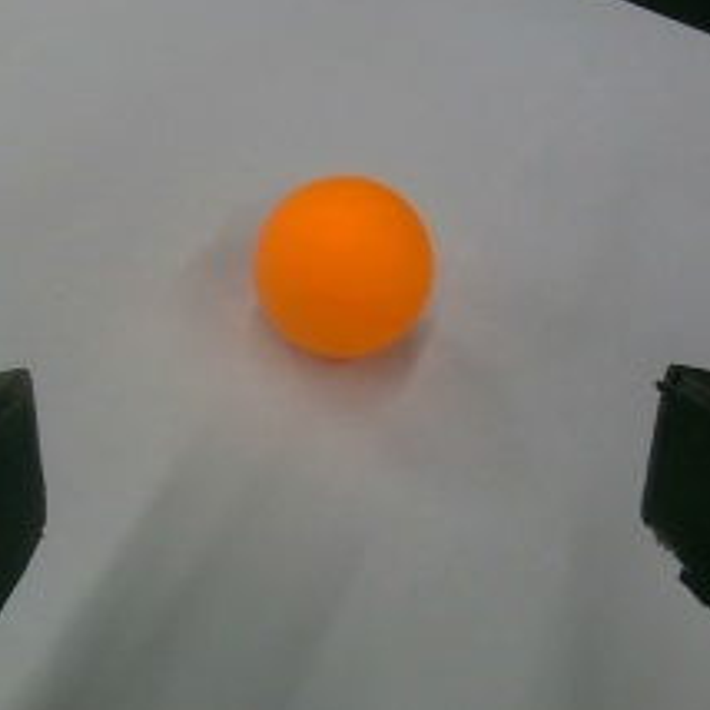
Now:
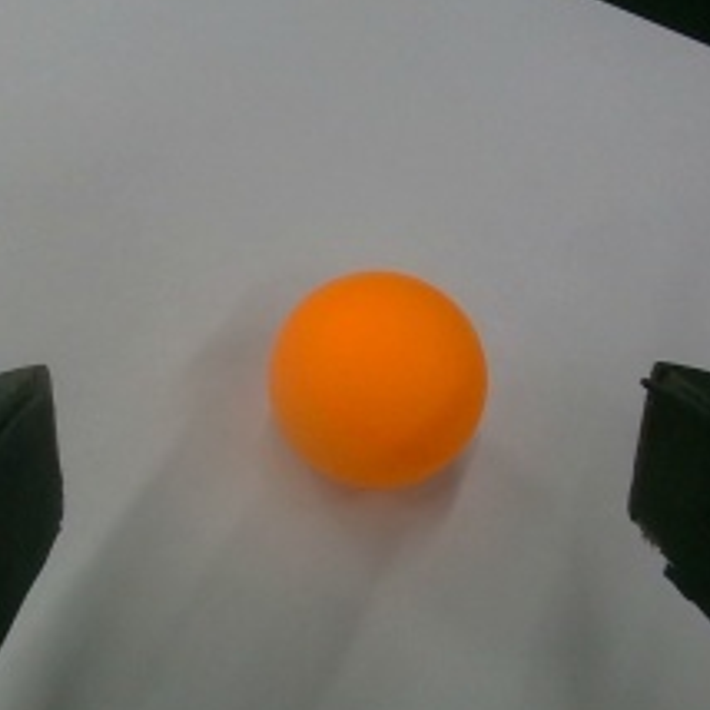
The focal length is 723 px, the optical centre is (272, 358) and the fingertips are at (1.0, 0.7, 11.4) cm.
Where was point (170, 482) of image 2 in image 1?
[165, 381]
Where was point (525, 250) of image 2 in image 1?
[479, 179]
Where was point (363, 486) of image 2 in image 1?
[336, 356]
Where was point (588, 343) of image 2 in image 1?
[532, 254]
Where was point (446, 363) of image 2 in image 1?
[398, 243]
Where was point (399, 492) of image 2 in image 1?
[367, 368]
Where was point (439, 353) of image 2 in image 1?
[393, 235]
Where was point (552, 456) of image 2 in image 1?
[498, 342]
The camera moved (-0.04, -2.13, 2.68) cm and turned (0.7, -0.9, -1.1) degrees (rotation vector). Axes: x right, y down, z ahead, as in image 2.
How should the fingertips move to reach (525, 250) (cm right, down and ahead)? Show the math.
In image 1: (479, 179)
Lens distortion: small
With the camera's turn undone = (479, 179) rotated by (-0.7, 0.9, 1.1) degrees = (494, 192)
Parallax in y = 192 - 250 = -58 px
Pixels from centre = 192 - 358 = -166 px
Depth = (focal length × move down - pixels from centre × move ahead) / parallax = (723 × (-2.13) - (-166) × 2.68) / (-58) = (-1539.99 - (-444.88)) / (-58) = -1095.11 / (-58) = 18.9 cm
Right of the camera = (x - centre x) × depth / focal length = (525 - 272) × 18.9 / 723 = 6.6 cm
Down from the camera = (y - centre y) × depth / focal length = (250 - 358) × 18.9 / 723 = -2.8 cm
Offset = (right, down, depth) - fingertips = (6.6, -2.8, 18.9) - (1.0, 0.7, 11.4) = (5.6, -3.5, 7.5) cm
Between the fingers? no
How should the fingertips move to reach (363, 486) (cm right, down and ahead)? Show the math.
In image 1: (336, 356)
Lens distortion: small
With the camera's turn undone = (336, 356) rotated by (-0.7, 0.9, 1.1) degrees = (347, 366)
Parallax in y = 366 - 486 = -120 px
Pixels from centre = 366 - 358 = 8 px
Depth = (focal length × move down - pixels from centre × move ahead) / parallax = (723 × (-2.13) - 8 × 2.68) / (-120) = (-1539.99 - 21.44) / (-120) = -1561.43 / (-120) = 13.0 cm
Right of the camera = (x - centre x) × depth / focal length = (363 - 272) × 13.0 / 723 = 1.6 cm
Down from the camera = (y - centre y) × depth / focal length = (486 - 358) × 13.0 / 723 = 2.3 cm
Offset = (right, down, depth) - fingertips = (1.6, 2.3, 13.0) - (1.0, 0.7, 11.4) = (0.6, 1.6, 1.6) cm
Between the fingers? no
